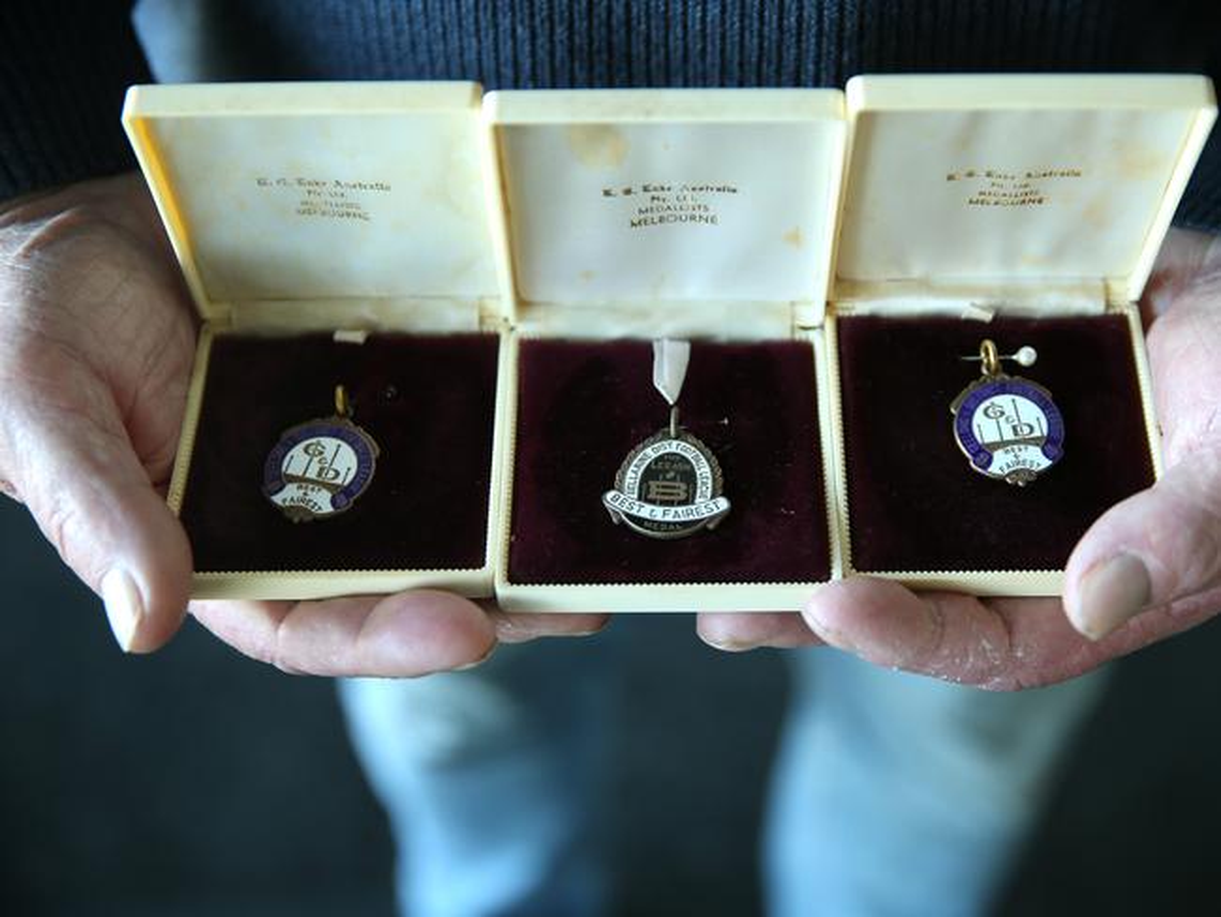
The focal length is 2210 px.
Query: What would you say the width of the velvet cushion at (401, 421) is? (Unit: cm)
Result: 6.9
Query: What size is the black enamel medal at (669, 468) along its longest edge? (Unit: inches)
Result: 1.7
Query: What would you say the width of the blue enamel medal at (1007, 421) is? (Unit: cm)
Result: 2.3
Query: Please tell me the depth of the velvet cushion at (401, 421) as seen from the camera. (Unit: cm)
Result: 50.5
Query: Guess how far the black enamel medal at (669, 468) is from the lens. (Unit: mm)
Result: 487
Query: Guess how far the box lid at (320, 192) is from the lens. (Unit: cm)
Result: 49.3
